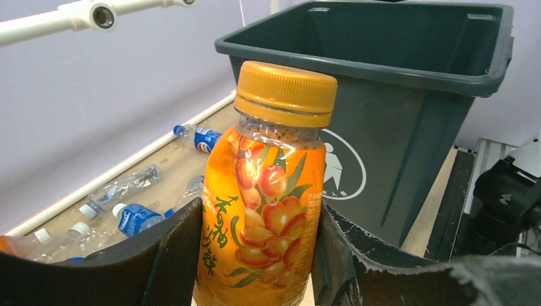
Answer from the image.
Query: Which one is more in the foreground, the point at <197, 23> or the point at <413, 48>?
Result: The point at <413, 48>.
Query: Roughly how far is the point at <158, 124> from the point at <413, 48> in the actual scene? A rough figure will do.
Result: 655 mm.
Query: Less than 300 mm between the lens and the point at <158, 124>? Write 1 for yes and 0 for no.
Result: 0
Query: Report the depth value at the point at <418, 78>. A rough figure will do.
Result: 235 mm.
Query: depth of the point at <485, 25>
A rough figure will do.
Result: 382 mm.
